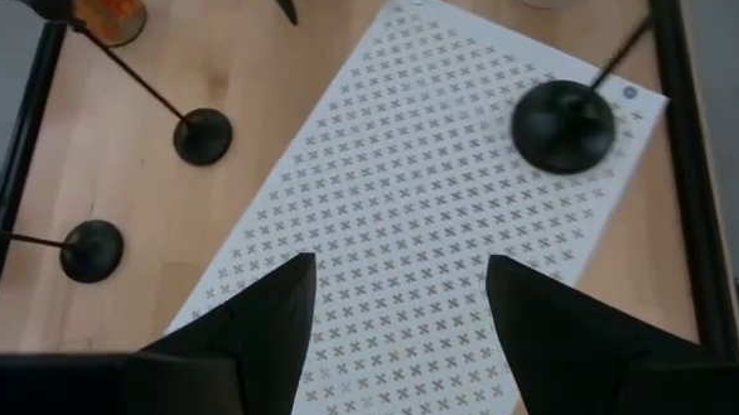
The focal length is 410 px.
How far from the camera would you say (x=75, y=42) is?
0.51 metres

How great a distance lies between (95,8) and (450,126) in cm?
42.4

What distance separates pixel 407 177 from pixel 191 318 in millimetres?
177

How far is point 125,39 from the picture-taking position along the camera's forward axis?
0.50 m

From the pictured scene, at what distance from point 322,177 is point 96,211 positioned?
0.32 m

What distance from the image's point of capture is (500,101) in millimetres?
294

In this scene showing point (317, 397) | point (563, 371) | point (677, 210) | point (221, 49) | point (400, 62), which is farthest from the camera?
point (221, 49)

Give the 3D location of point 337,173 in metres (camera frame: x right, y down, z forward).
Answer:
(-0.023, -0.024, 0.293)

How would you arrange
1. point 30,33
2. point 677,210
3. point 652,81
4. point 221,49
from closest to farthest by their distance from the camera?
point 677,210
point 652,81
point 221,49
point 30,33

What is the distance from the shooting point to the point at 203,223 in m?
0.44

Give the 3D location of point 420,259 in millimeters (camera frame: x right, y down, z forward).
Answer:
(34, 34, 274)

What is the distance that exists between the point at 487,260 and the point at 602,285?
0.615ft

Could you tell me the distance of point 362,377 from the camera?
0.26m

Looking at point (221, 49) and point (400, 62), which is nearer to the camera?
point (400, 62)

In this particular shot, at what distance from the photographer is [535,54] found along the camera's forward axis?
299 millimetres

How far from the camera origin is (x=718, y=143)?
124.2cm

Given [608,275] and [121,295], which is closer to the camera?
[608,275]

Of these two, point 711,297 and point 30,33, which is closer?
point 711,297

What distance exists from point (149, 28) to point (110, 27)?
0.150 ft

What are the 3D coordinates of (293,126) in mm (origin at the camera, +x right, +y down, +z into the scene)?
(-85, -90, 455)

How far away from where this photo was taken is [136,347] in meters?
0.41

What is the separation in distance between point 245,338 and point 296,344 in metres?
0.03

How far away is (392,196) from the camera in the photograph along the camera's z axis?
0.29 metres
